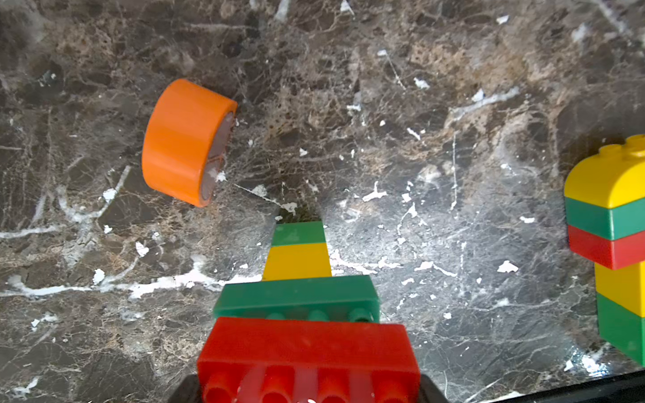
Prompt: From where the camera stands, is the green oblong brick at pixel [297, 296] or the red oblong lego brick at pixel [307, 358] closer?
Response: The red oblong lego brick

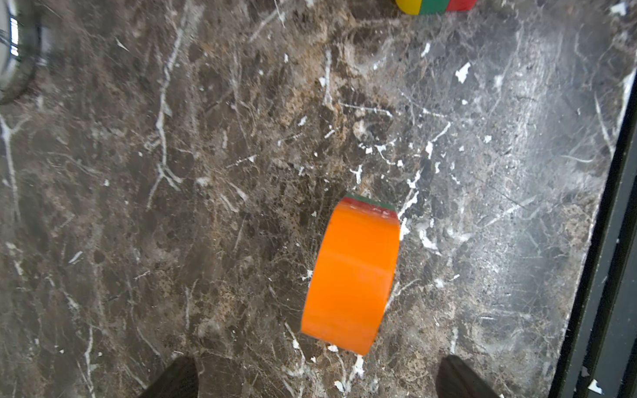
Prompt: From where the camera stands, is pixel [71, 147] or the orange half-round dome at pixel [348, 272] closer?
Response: The orange half-round dome at pixel [348, 272]

